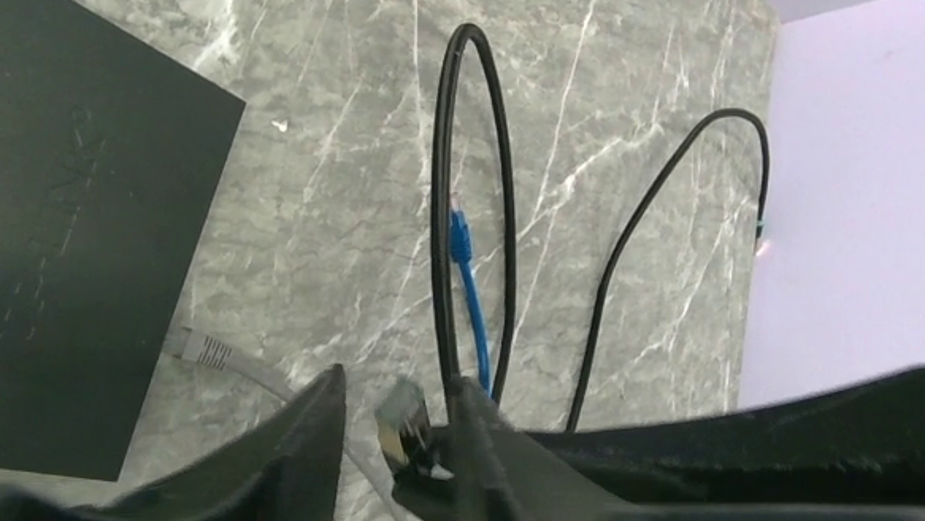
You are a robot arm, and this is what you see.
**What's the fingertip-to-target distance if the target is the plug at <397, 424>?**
1.0 centimetres

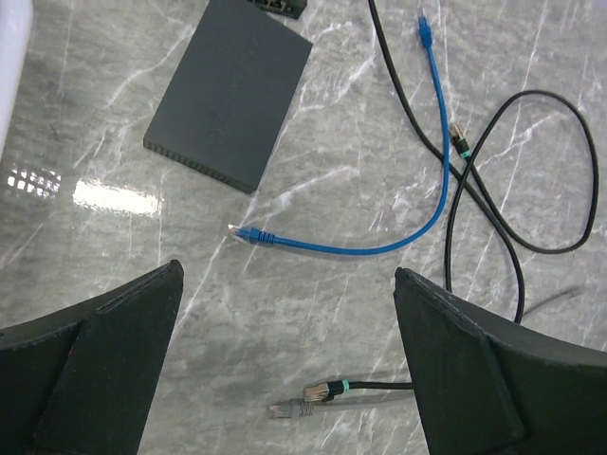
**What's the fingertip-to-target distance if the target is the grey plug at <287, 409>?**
24.3 centimetres

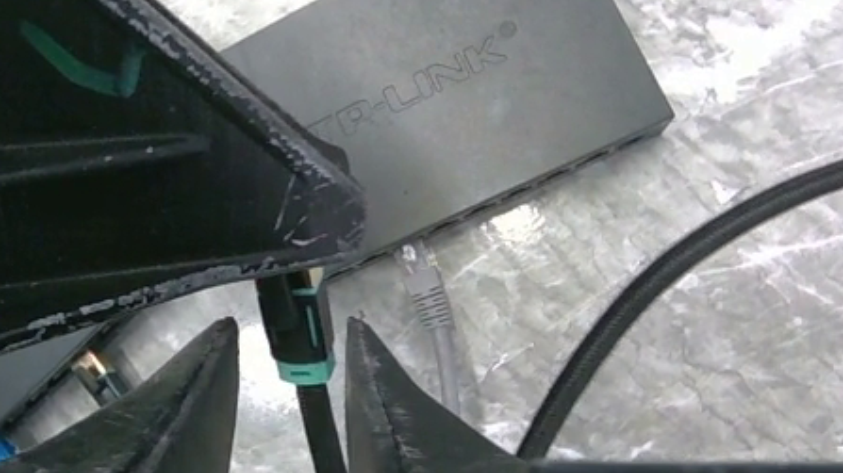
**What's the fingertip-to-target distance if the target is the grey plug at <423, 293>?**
13.2 centimetres

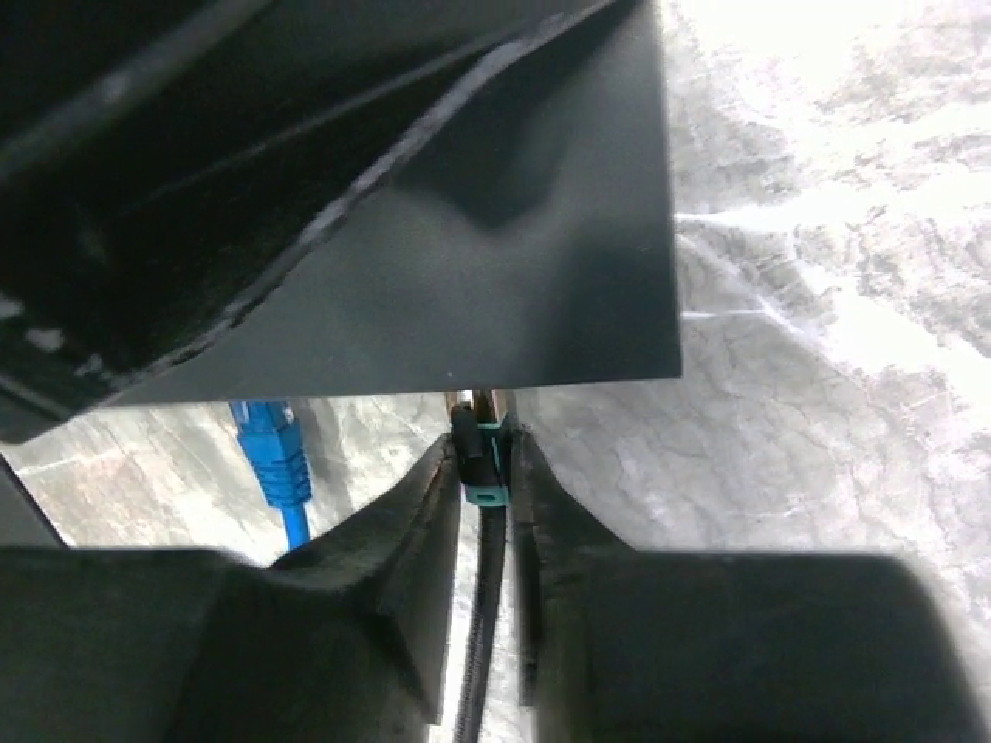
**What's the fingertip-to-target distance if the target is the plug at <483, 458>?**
1.7 centimetres

